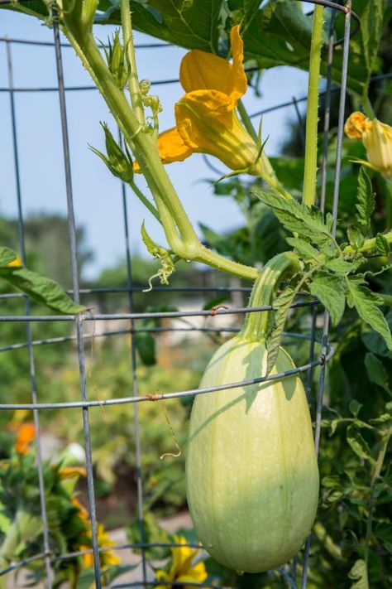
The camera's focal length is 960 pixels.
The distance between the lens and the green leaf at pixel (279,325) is 70.7 centimeters.
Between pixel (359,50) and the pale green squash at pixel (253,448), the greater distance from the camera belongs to pixel (359,50).
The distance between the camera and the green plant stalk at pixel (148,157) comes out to 76.8 centimeters.
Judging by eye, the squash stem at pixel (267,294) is 76.2 centimeters from the camera.
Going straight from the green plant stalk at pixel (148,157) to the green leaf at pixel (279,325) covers 17.6 centimeters.
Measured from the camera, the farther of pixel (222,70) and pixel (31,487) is pixel (31,487).
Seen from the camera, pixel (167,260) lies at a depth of 77.4 centimeters.
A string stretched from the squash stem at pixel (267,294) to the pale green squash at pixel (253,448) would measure 12.2 centimeters.
